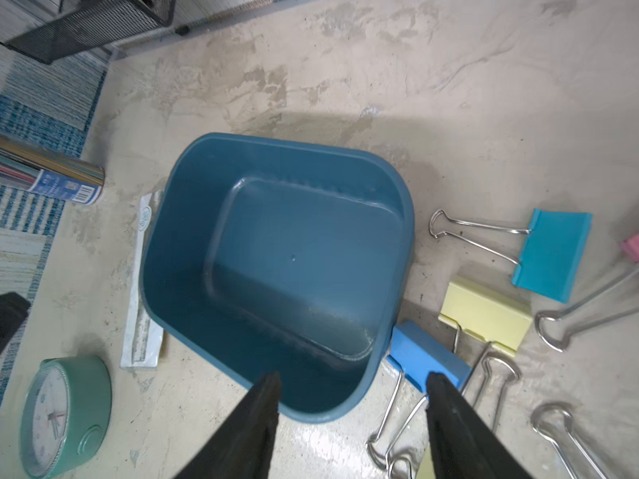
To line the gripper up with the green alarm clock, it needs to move 330 mm left.
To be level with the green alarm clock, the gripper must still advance 130 mm.
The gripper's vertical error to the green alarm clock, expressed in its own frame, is 214 mm down.
